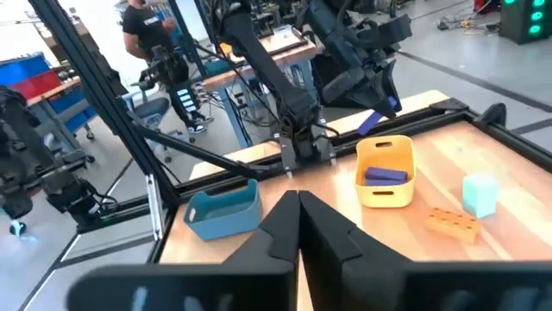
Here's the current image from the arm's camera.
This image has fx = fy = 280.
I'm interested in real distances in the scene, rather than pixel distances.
Measure how far point (x=14, y=84) and point (x=72, y=250) are from each other. Tell me briefly.
Answer: As the crow flies, point (x=14, y=84) to point (x=72, y=250) is 214 centimetres.
Measure how far point (x=546, y=23) and point (x=215, y=200) are from each other. Tell me briefly.
Answer: As the crow flies, point (x=546, y=23) to point (x=215, y=200) is 361 centimetres.
Measure how far point (x=46, y=94) and point (x=305, y=61) are from each other. Tell me briefly.
Answer: As the crow flies, point (x=46, y=94) to point (x=305, y=61) is 315 centimetres.
what depth is point (x=436, y=77) at
Tell me briefly.
Answer: The picture puts point (x=436, y=77) at a depth of 269 centimetres.
Give the depth of point (x=72, y=250) relative to the camera. Tell me briefly.
Answer: In camera coordinates, point (x=72, y=250) has a depth of 218 centimetres.
I'm trying to figure out how much farther back point (x=46, y=94) is than point (x=546, y=23). Any idea? Tell me briefly.
Answer: Depth-wise, point (x=46, y=94) exceeds point (x=546, y=23) by 58 centimetres.
Find the depth of point (x=305, y=61). Answer in a sentence.
Answer: In this image, the depth of point (x=305, y=61) is roughly 189 centimetres.
Camera distance of point (x=215, y=200)? Tell me briefly.
Answer: The distance between the lens and point (x=215, y=200) is 61 centimetres.
